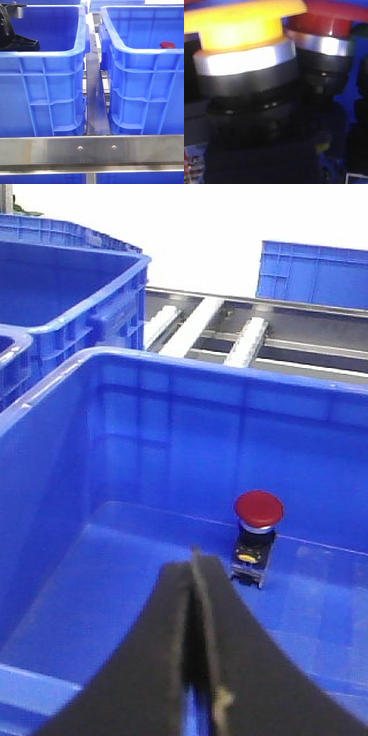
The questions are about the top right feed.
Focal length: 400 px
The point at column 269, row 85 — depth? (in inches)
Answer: It's about 4.1in away.
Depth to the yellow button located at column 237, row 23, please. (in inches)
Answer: It's 4.0in away.
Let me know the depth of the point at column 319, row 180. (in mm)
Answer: It's 106mm away.
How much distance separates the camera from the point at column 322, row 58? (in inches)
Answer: Around 5.1in.
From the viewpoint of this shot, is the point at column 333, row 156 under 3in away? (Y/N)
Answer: N
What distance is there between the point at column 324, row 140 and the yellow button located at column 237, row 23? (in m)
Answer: The distance is about 0.040m.
